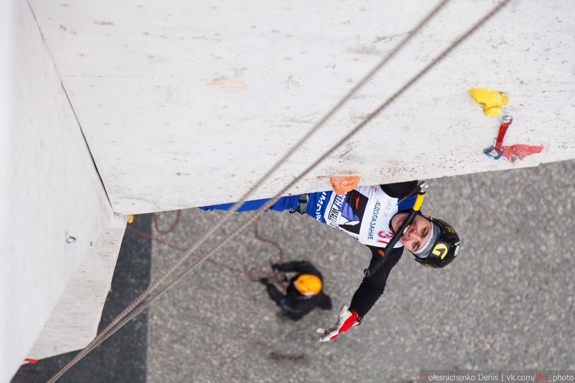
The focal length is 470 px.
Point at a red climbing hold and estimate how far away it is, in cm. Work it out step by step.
Pixel: (520, 152)
Edges: (503, 154), (542, 148)
Size in the image = √((542 - 503)² + (154 - 148)²) = 39 px
Real size ≈ 13.9 cm
Depth = focal length × real size / size in the image = 470 × 13.9 / 39 = 167.5 cm
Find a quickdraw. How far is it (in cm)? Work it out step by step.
Pixel: (499, 141)
Edges: (492, 158), (507, 115)
Size in the image = √((507 - 492)² + (158 - 115)²) = 46 px
Real size ≈ 15.4 cm
Depth = focal length × real size / size in the image = 470 × 15.4 / 46 = 157.3 cm
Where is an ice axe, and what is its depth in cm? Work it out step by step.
Pixel: (399, 230)
Edges: (369, 276), (426, 184)
Size in the image = √((426 - 369)² + (276 - 184)²) = 108 px
Real size ≈ 50.4 cm
Depth = focal length × real size / size in the image = 470 × 50.4 / 108 = 219.3 cm
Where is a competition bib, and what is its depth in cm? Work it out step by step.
Pixel: (359, 212)
Edges: (307, 204), (411, 206)
Size in the image = √((411 - 307)² + (206 - 204)²) = 104 px
Real size ≈ 49.7 cm
Depth = focal length × real size / size in the image = 470 × 49.7 / 104 = 224.6 cm
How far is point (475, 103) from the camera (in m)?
1.442
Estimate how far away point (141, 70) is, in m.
1.260
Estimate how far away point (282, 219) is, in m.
3.231
